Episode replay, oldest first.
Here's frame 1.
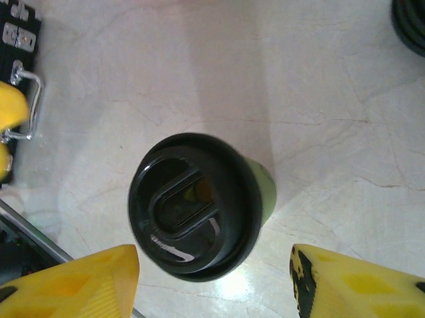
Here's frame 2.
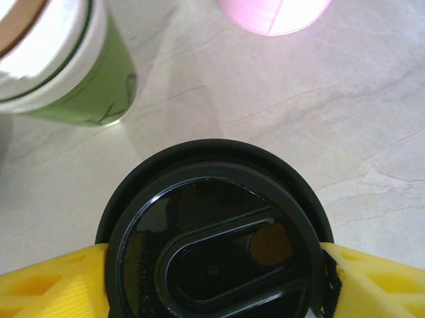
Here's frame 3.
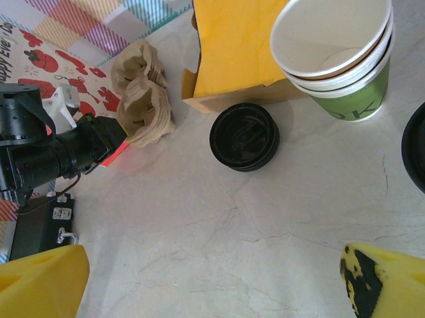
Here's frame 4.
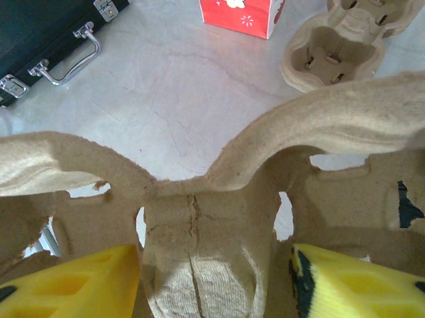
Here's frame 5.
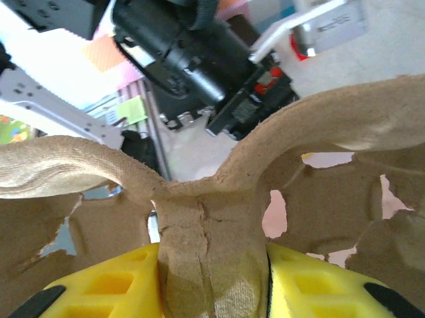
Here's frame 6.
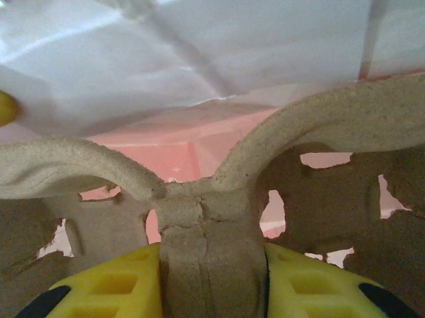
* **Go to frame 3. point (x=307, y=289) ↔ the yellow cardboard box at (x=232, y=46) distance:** 34.9 cm
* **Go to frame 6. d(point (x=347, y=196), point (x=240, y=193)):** 5.5 cm
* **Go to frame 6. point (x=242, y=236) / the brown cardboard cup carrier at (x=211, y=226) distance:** 0.9 cm
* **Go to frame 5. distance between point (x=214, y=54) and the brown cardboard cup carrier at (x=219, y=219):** 15.1 cm
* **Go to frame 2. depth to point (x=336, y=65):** 21.0 cm
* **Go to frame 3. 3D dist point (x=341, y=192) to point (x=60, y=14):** 71.7 cm
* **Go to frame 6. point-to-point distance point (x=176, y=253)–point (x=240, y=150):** 3.4 cm
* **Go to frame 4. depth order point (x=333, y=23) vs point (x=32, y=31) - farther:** point (x=32, y=31)
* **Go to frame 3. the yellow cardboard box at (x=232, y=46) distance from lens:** 40.1 cm
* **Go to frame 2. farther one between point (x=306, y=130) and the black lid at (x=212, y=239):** point (x=306, y=130)
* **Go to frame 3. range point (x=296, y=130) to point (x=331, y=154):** 5.7 cm
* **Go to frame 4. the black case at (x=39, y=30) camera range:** 38.7 cm
